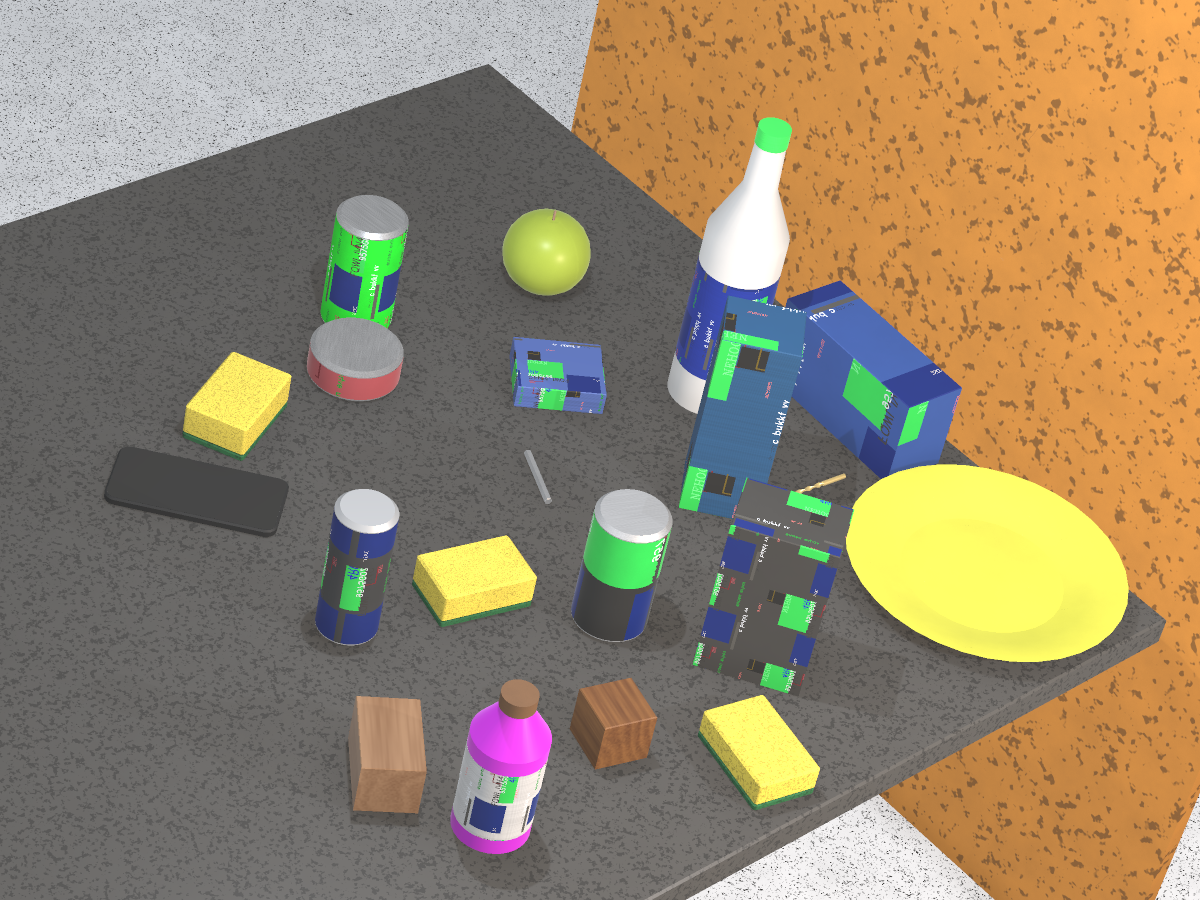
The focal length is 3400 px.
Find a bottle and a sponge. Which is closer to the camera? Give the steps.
Bottle: at (502, 772), depth ≈ 260.9 cm
Sponge: at (236, 406), depth ≈ 296.6 cm
Depths: 260.9 < 296.6
Answer: bottle
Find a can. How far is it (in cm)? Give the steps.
Position in the image: (365, 260)
Opposite edges: (356, 317), (376, 196)
Span in pixels = √((376 − 356)² + (317 − 196)²) = 123 px
Physical span ≈ 11.2 cm
Distance from the camera = focal length × physical span ÷ span in pixels = 3400 × 11.2 ÷ 123 = 309.6 cm
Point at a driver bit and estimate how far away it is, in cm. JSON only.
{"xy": [537, 477], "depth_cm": 301.4}
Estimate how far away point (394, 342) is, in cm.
307.7
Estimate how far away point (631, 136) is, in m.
3.628
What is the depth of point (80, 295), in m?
3.104
